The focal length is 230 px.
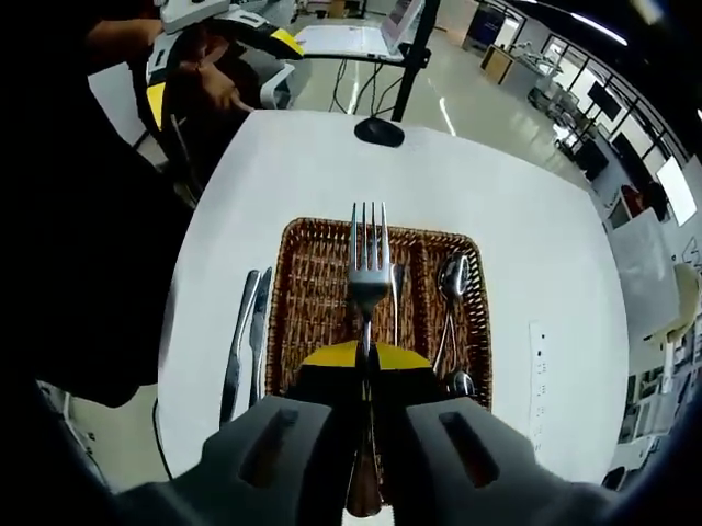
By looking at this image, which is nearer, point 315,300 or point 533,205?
point 315,300

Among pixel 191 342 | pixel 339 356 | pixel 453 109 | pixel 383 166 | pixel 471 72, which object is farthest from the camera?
pixel 471 72

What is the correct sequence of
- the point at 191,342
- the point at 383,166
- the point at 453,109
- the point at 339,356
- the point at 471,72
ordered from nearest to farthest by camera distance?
the point at 339,356 → the point at 191,342 → the point at 383,166 → the point at 453,109 → the point at 471,72

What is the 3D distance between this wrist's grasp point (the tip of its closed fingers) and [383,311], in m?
0.158

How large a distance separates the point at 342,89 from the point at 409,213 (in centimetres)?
240.5

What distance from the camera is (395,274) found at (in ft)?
0.998

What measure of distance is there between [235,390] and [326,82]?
9.196ft

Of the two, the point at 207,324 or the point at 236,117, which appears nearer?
the point at 207,324

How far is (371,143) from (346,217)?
0.188m

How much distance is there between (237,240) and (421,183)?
322 mm

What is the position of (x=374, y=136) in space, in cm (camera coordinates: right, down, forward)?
(2.2, -21.3, 42.5)

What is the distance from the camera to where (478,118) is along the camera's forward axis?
2.363 meters

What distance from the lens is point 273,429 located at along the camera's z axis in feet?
0.153

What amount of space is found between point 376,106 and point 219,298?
2283 mm

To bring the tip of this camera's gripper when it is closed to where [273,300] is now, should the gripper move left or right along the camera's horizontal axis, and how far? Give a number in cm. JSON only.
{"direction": "left", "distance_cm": 10.4}

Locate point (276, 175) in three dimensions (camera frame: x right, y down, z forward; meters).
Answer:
(-0.146, -0.115, 0.362)

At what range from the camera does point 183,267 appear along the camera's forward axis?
26.5 cm

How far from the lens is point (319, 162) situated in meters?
0.388

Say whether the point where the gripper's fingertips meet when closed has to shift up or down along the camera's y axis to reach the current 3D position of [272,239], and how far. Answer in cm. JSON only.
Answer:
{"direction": "up", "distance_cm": 6.2}

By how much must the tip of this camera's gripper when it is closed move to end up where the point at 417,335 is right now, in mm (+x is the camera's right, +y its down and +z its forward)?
(55, 58, 137)

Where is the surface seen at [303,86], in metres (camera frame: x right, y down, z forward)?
(-0.655, -1.725, 2.050)

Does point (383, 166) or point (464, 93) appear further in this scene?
point (464, 93)

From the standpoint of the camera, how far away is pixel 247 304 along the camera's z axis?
0.263m

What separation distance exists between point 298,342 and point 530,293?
1.284ft

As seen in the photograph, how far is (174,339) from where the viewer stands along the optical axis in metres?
0.218

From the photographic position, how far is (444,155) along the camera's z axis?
458 mm

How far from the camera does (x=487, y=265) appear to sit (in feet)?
1.139
